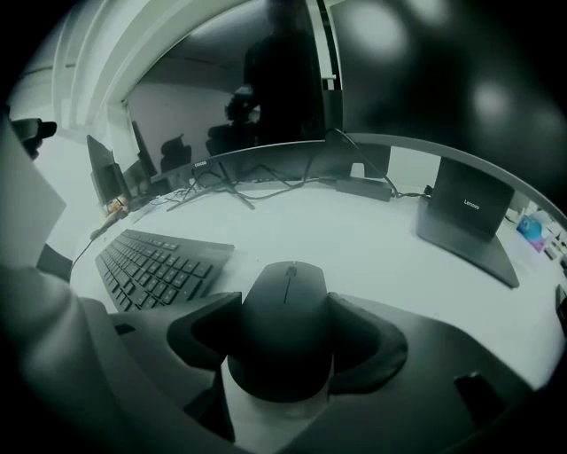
depth of the matte black computer mouse at (285, 301) (millimeters)	96
the white tabletop at (354, 239) z distance from camera (millimeters)	167
closest to lens, the surface at (291, 180) or the surface at (318, 303)	surface at (318, 303)
the surface at (250, 106) camera range (millimeters)	208
